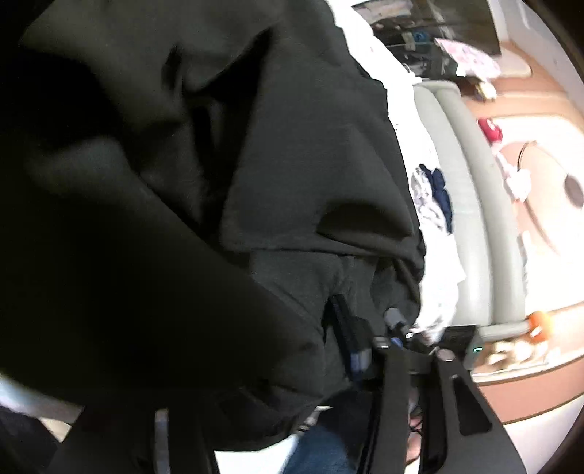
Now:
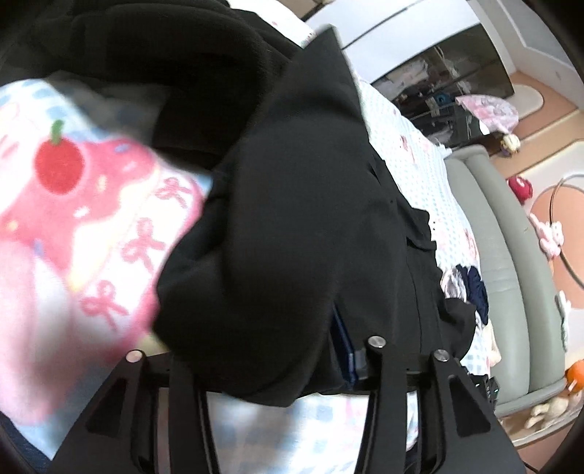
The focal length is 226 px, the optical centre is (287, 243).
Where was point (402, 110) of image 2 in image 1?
[375, 35]
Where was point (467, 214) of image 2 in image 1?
[431, 135]
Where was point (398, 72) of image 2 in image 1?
[378, 3]
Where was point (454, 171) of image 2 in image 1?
[422, 97]
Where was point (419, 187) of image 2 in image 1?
[386, 84]
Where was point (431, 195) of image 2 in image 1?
[397, 97]
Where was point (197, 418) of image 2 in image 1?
on the gripper
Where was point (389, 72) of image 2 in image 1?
[368, 2]
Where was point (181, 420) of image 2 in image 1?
on the gripper
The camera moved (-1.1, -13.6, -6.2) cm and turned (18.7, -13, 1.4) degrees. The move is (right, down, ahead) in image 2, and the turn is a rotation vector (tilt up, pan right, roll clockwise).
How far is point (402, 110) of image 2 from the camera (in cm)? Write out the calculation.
Same point in image 1: (375, 35)
Lens distortion: too large to triangulate
Depth by eye ≈ 152.1 cm
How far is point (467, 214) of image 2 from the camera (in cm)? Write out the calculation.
Same point in image 1: (431, 135)
Lens distortion: too large to triangulate
Depth by eye ≈ 89.7 cm
